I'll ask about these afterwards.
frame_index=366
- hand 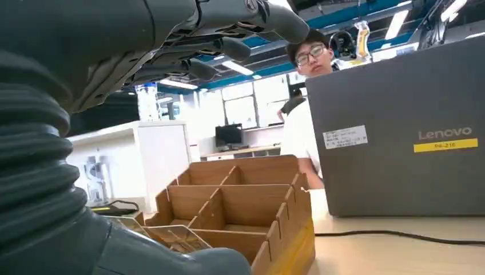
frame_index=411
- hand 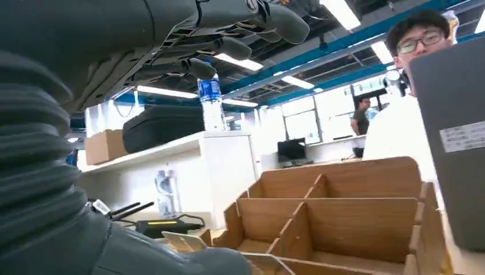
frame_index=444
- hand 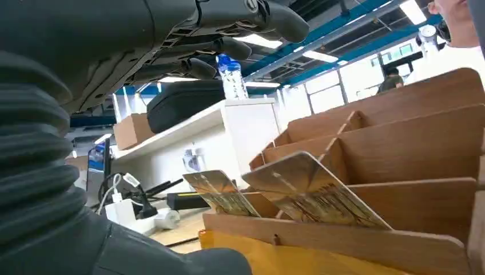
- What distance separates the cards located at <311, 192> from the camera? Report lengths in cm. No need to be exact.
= 11
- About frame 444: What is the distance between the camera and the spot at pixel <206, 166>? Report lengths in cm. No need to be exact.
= 93
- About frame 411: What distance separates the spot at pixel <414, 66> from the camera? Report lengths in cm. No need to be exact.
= 28
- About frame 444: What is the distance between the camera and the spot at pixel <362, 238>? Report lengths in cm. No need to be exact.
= 11
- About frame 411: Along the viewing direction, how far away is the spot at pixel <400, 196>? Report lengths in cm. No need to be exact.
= 23
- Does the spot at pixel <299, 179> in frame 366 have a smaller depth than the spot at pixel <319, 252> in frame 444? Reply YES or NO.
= NO.
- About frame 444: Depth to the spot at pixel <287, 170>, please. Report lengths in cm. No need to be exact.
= 11
